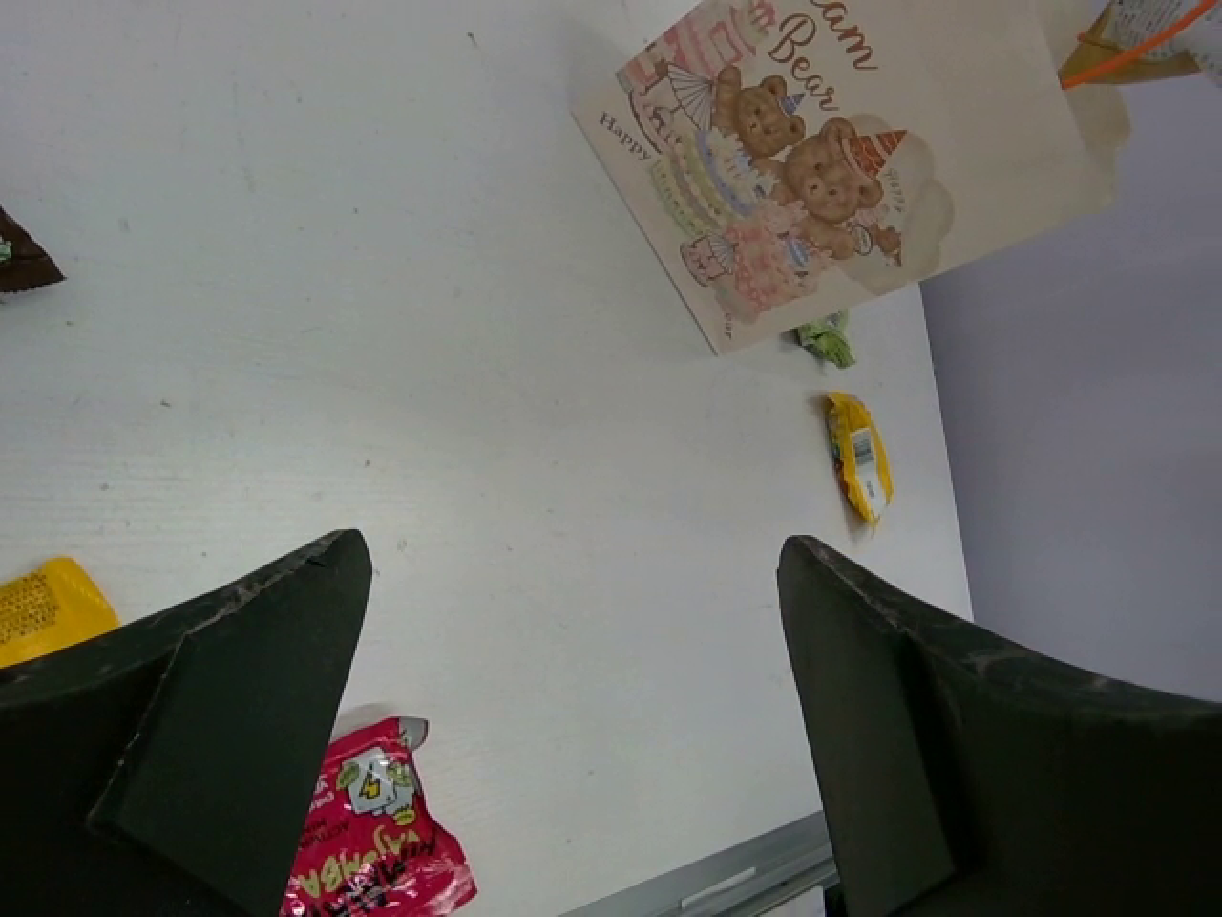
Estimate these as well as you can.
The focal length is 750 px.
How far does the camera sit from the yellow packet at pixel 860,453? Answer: ~652 mm
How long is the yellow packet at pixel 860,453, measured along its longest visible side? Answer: ~117 mm
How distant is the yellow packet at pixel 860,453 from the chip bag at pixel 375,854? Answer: ~492 mm
